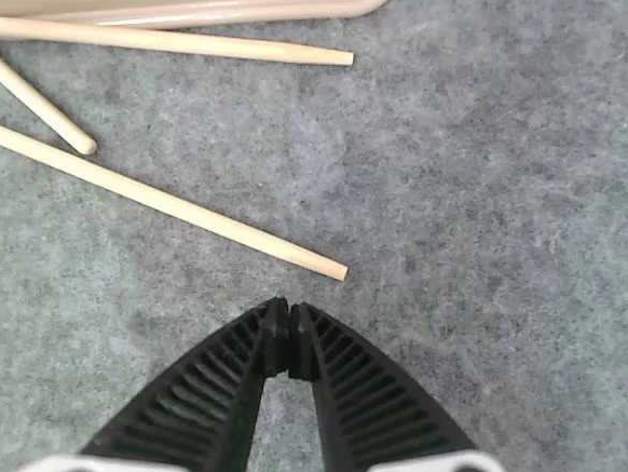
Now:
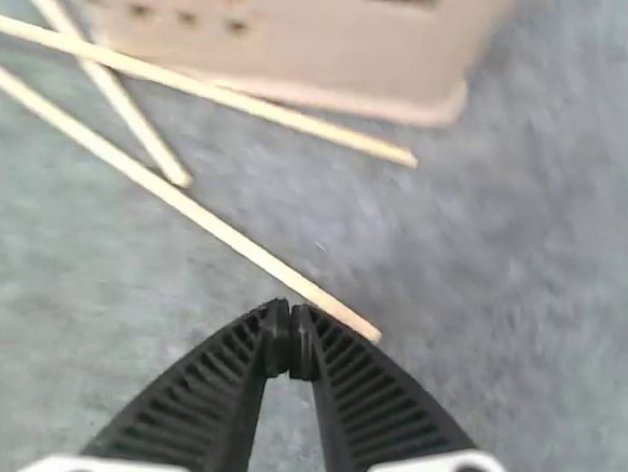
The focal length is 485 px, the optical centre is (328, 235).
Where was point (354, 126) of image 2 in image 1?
[272, 36]
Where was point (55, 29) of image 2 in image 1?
out of view
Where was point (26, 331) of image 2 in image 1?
out of view
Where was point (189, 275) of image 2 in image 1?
[117, 252]
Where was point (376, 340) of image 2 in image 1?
[340, 277]
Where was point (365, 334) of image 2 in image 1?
[330, 273]
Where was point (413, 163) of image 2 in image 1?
[351, 62]
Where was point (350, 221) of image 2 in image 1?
[289, 149]
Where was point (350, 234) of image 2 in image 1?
[292, 164]
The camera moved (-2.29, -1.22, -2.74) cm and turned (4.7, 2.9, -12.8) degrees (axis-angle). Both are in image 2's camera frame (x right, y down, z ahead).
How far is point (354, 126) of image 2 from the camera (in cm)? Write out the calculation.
Match in image 1: (272, 36)
Lens distortion: small
Without the rotation = (272, 36) rotated by (-4.7, -2.9, 12.8) degrees = (289, 70)
Shift in x = 289 − 354 = -65 px
Pixels from centre = 289 − 328 = -39 px
Depth = (focal length × move right − pixels from centre × move ahead) ÷ shift = (485 × (-2.29) − (-39) × (-2.74)) ÷ (-65) = (-1110.65 − 106.86) ÷ (-65) = -1217.51 ÷ (-65) = 18.7 cm
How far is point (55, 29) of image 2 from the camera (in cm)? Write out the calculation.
Match in image 1: out of view, so can't triangulate
Depth by eye ≈ 19.1 cm
